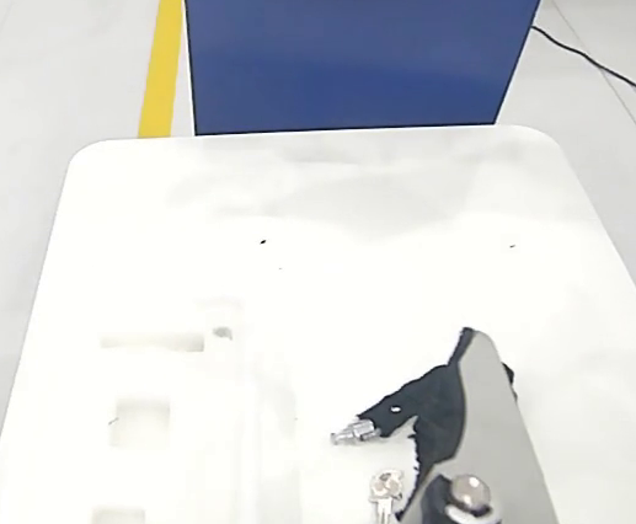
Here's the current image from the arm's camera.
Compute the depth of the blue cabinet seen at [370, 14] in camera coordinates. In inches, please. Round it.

29 in

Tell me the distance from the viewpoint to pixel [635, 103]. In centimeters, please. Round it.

198 cm

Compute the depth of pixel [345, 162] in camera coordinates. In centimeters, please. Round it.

75 cm

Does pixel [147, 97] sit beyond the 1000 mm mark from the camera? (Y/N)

Y

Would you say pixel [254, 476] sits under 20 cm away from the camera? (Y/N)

N

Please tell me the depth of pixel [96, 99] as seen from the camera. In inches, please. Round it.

72 in

